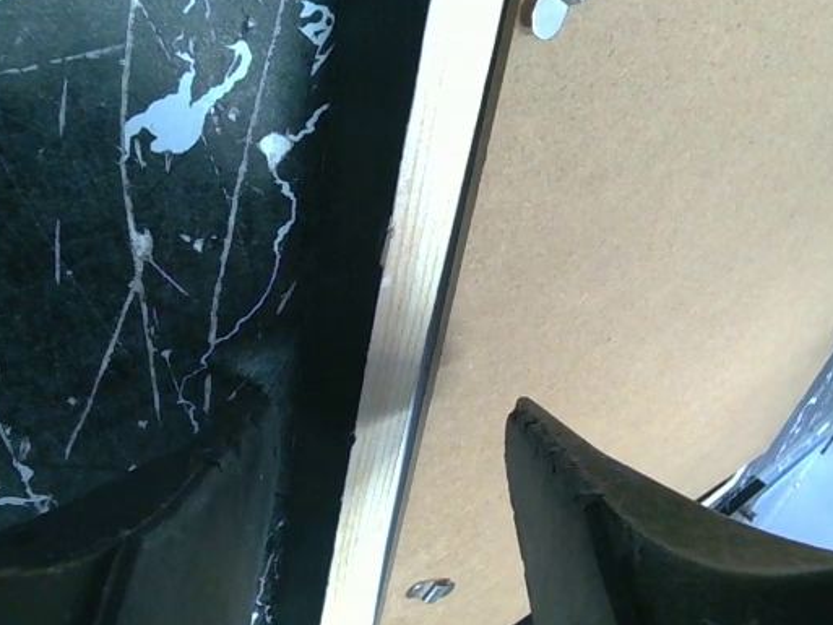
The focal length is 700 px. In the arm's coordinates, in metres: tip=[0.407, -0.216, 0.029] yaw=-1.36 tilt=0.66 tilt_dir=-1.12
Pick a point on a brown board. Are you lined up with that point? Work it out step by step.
Brown board: pixel (742, 114)
Spot straight below the gripper: (387, 406)
Error right in the picture: about 0.115 m
Error up in the picture: about 0.034 m
Picture right, in the arm's axes = (cos(yaw), sin(yaw)) = (cos(-1.36), sin(-1.36)) = (0.209, -0.978)
Picture up, in the arm's axes = (-sin(yaw), cos(yaw)) = (0.978, 0.209)
Move = error right * picture right + error up * picture up = 0.115 * (0.209, -0.978) + 0.034 * (0.978, 0.209) = (0.057, -0.105) m
Target = tip + move = (0.407, -0.216) + (0.057, -0.105) = (0.464, -0.321) m
Length of the move = sqrt(0.057^2 + (-0.105)^2) = 0.119 m
Lined up (within 0.02 m)? 0.119 >= 0.02, so no
